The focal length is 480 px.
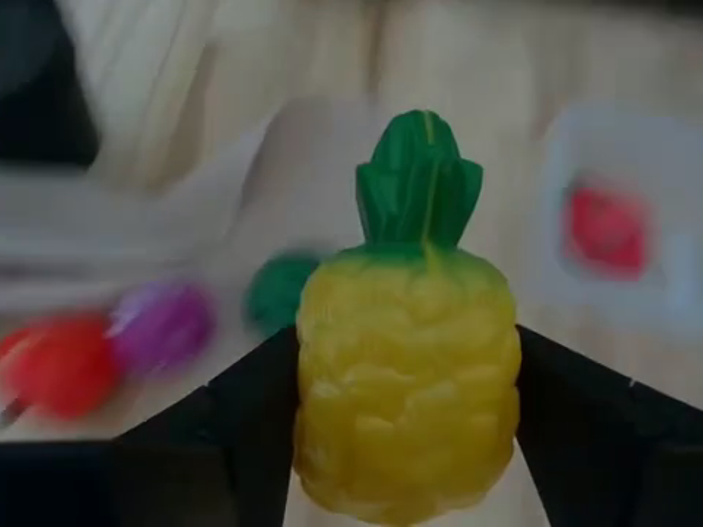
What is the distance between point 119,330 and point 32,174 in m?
0.12

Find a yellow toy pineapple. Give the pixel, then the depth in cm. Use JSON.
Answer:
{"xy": [407, 376], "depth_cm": 7.5}

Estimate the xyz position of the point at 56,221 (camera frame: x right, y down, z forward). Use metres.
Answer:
(-0.172, -0.024, 0.277)

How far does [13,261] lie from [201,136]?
0.494ft

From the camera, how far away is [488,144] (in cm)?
36.6

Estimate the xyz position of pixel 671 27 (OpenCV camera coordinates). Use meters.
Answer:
(0.297, -0.219, 0.431)

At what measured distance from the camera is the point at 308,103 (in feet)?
1.18

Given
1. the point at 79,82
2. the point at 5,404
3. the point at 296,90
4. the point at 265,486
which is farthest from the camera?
the point at 296,90

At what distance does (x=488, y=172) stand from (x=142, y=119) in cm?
26.1

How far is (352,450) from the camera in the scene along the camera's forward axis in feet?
0.25

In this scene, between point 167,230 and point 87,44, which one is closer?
point 167,230

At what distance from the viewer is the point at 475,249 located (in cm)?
33.0

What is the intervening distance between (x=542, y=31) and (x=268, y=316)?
35.9 centimetres

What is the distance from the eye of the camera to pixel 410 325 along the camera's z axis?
7.6 centimetres

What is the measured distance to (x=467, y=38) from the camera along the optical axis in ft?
1.34

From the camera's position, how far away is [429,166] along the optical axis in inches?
3.42

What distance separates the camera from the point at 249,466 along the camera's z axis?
6.7 centimetres

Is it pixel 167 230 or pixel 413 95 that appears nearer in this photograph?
pixel 167 230
